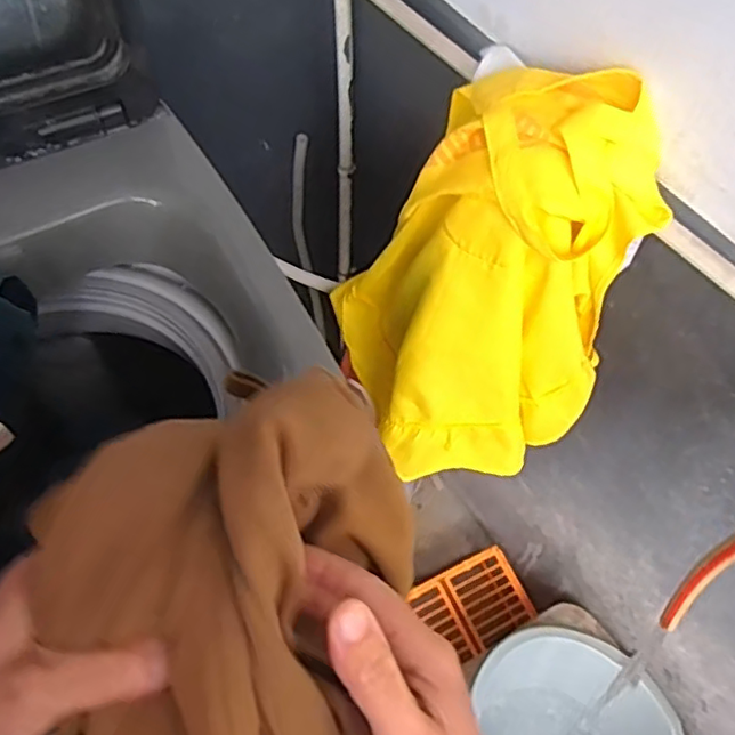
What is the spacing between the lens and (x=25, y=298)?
643 millimetres

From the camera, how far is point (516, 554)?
4.350ft

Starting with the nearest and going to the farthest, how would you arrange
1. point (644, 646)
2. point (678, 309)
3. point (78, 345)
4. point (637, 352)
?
1. point (678, 309)
2. point (637, 352)
3. point (78, 345)
4. point (644, 646)

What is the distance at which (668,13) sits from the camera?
1.899 ft

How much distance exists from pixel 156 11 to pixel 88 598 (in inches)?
35.49

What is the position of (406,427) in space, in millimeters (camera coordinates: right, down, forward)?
(45, 69, 809)

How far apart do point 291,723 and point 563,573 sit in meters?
1.012

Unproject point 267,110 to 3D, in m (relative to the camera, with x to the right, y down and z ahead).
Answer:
(-0.166, -0.427, 1.164)

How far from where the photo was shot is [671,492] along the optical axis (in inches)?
33.34

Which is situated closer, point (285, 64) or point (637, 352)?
point (637, 352)

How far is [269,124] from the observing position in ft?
3.911

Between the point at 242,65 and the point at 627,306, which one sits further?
the point at 242,65

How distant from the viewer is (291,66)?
3.655 ft

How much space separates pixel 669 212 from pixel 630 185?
0.137 feet

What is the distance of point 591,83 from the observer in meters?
0.622

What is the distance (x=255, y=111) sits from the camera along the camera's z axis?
3.789 feet

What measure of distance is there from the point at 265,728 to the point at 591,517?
842 mm

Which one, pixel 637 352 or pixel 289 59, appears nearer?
pixel 637 352

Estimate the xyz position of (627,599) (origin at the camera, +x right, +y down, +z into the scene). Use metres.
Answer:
(0.390, 0.349, 1.053)

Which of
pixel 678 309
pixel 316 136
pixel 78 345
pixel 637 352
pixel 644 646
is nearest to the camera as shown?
pixel 678 309

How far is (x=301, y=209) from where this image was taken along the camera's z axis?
132.3 centimetres

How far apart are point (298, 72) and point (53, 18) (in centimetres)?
51.6

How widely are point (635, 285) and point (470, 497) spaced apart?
2.664ft
